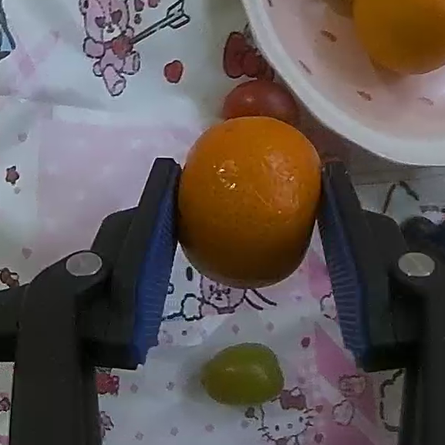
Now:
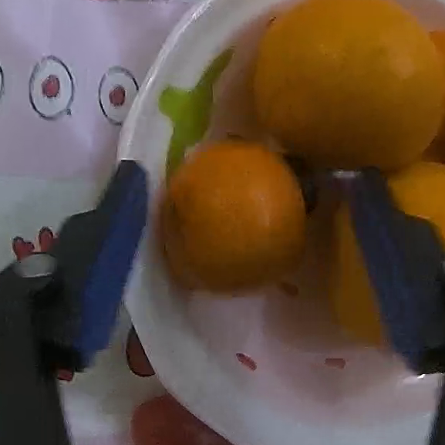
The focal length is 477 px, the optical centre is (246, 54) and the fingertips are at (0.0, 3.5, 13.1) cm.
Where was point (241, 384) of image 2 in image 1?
[304, 76]
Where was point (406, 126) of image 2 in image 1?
out of view
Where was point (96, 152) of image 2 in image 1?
out of view
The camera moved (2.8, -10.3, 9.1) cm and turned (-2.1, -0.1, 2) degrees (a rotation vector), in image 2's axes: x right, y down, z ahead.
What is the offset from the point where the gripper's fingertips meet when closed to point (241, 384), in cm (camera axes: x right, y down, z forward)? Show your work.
Match in image 1: (304, 76)
Lens distortion: too large to triangulate
Depth ≈ 12.3 cm
Right of the camera ≈ -0.2 cm
Down from the camera ≈ 10.3 cm
From the fingertips = (right, down, depth) − fingertips = (-0.2, 10.3, 12.3) − (0.0, 3.5, 13.1) = (-0.2, 6.8, -0.8) cm
Between the fingers? no
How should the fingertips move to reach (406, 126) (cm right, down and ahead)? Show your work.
Match in image 1: out of view, so can't triangulate
Depth ≈ 13.1 cm
Right of the camera ≈ 4.6 cm
Down from the camera ≈ 2.1 cm
From the fingertips = (right, down, depth) − fingertips = (4.6, 2.1, 13.1) − (0.0, 3.5, 13.1) = (4.6, -1.4, 0.0) cm
Between the fingers? maybe
